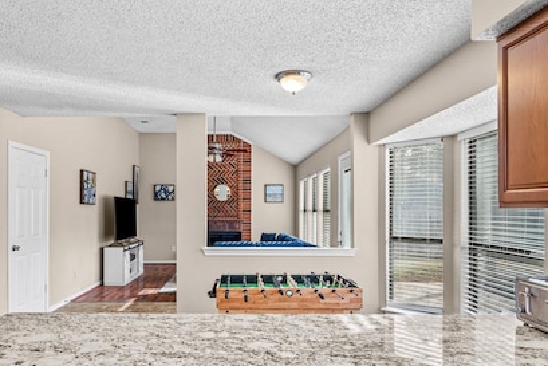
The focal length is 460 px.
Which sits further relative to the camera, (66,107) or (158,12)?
(66,107)

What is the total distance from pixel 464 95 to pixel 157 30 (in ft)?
6.21

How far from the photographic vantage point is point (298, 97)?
13.8 feet

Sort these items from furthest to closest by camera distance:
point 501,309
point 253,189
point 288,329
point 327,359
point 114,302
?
point 253,189 → point 114,302 → point 501,309 → point 288,329 → point 327,359

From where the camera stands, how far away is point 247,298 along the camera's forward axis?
309 cm

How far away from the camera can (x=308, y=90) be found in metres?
3.97

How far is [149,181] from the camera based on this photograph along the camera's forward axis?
10286mm

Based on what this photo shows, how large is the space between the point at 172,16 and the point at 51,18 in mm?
641

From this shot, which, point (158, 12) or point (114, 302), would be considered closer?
point (158, 12)

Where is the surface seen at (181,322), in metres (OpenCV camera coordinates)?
(-0.37, 0.56, 1.76)

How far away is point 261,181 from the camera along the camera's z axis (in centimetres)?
1064

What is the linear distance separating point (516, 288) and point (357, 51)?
69.5 inches

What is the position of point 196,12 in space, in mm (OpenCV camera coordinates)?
(-406, -873, 2375)

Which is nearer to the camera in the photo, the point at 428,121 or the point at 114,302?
the point at 428,121

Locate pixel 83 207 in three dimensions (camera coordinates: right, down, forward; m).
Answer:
(-2.87, 0.36, 6.62)

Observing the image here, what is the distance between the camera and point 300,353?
4.68 ft

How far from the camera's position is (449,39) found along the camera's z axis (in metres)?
2.89

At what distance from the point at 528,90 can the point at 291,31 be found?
138cm

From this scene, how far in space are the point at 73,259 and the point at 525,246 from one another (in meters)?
5.45

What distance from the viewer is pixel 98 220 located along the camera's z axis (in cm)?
729

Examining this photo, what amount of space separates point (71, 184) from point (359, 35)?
4.83 metres

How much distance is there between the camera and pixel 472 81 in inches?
113

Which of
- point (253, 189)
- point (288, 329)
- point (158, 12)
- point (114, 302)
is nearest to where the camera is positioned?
point (288, 329)
